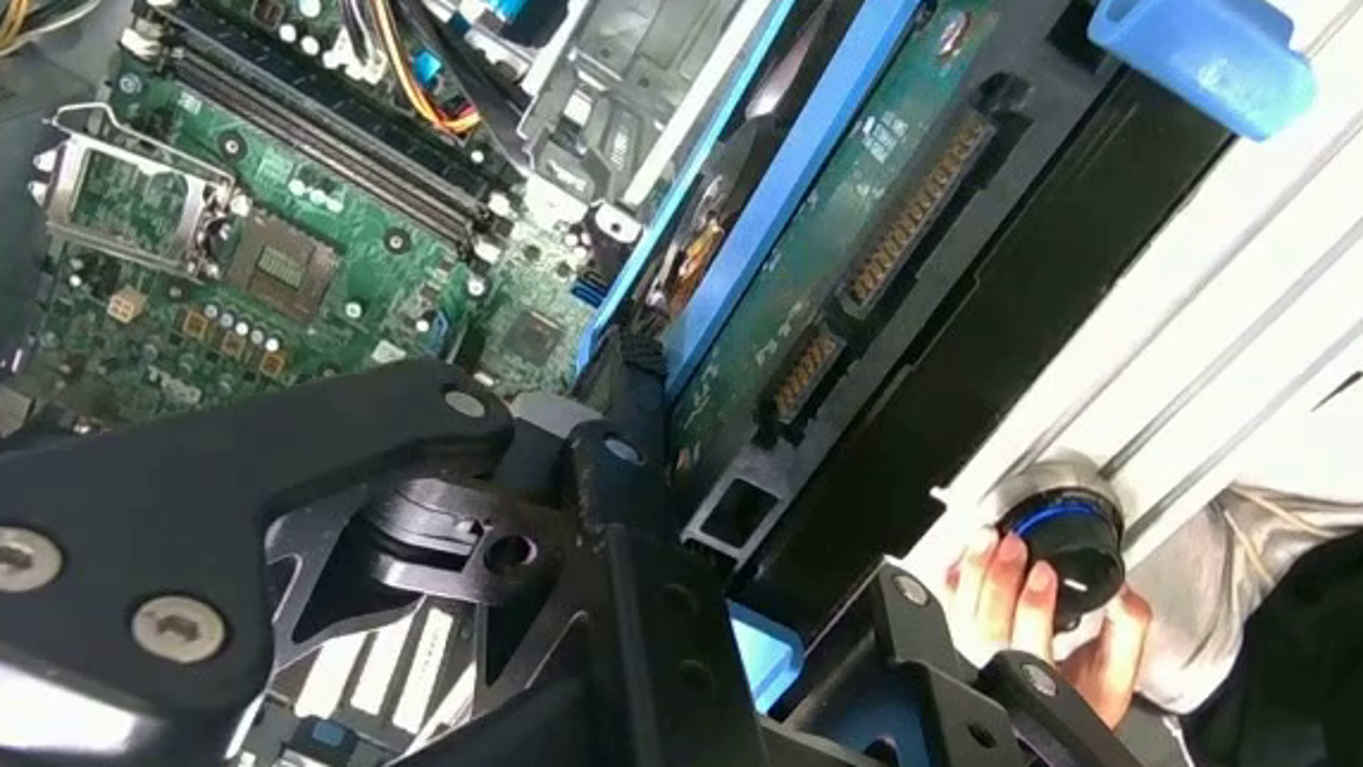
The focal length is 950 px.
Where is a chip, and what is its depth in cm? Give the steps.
Position in the image: (287, 267)
Opposite edges: (239, 246), (327, 290)
Apparent size = sqrt((327 - 239)^2 + (290 - 246)^2) = 98 px
Actual size: about 4.1 cm
Depth = focal length * actual size / apparent size = 950 * 4.1 / 98 = 39.7 cm
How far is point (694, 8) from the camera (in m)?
0.368
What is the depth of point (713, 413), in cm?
13.1
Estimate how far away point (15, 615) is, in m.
0.061
